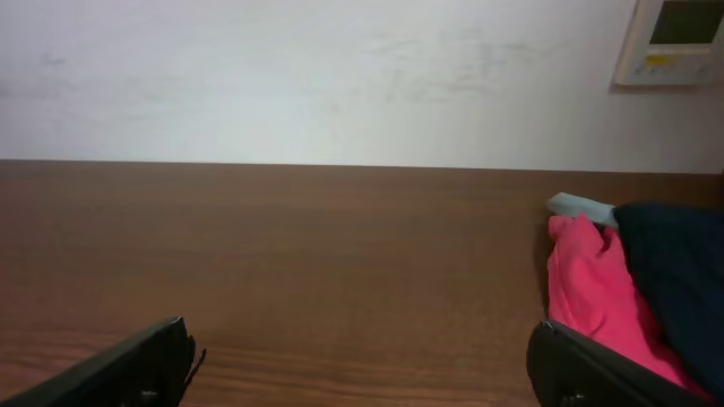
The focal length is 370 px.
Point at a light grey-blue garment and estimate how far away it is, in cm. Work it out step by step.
Position in the image: (567, 205)
Edge pixels: (549, 201), (613, 215)
Apparent span = sqrt((613 - 549)^2 + (215 - 201)^2) = 66 px
Physical span: about 7.7 cm
Depth = focal length * physical span / apparent span = 370 * 7.7 / 66 = 43.2 cm
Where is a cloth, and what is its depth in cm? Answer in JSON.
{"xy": [672, 235], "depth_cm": 33.8}
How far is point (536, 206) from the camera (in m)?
0.501
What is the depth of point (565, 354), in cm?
7.9
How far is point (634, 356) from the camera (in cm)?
26.5
